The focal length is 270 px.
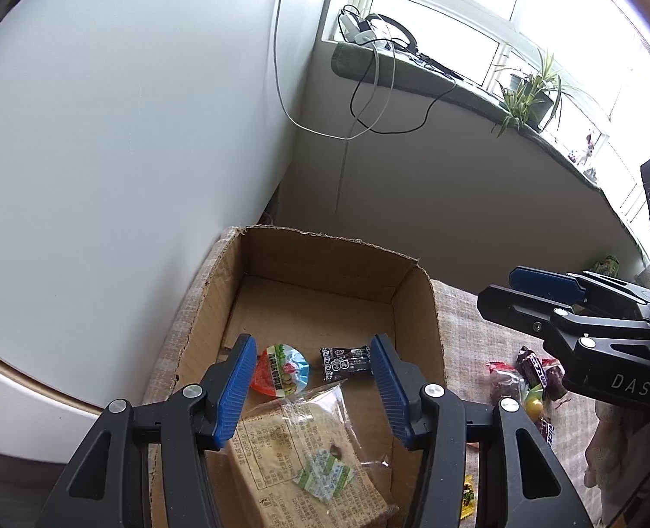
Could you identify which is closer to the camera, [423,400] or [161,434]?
[161,434]

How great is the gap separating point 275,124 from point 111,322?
0.362 m

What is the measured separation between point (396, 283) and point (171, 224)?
0.204 m

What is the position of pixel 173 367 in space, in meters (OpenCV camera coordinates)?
(-0.126, 0.086, 0.186)

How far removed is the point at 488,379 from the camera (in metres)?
0.236

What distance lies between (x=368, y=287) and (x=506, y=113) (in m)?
0.531

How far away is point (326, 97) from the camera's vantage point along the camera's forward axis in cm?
48.8

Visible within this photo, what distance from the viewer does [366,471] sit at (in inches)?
6.19

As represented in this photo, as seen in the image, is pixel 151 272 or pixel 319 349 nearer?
pixel 151 272

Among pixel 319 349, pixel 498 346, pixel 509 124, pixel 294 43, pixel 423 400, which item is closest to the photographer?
pixel 423 400

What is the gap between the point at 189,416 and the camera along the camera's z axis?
0.060 m

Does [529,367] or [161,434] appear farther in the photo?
[529,367]

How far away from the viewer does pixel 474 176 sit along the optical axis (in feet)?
1.789

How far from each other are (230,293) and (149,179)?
118 millimetres

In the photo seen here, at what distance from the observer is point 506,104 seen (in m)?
0.396

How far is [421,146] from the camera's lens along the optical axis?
1.732 feet

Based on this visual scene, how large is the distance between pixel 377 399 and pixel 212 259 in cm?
21.3

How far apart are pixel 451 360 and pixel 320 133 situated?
516 mm

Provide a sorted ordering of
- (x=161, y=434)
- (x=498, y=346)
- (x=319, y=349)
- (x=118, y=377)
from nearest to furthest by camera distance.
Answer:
(x=161, y=434) < (x=118, y=377) < (x=319, y=349) < (x=498, y=346)

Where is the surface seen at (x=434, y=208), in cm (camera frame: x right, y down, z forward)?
(28.1, -14.4, 63.3)

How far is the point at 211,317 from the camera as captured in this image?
0.177 m

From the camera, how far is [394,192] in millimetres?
624

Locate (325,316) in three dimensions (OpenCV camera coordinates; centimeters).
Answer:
(0.0, 4.8, 24.0)
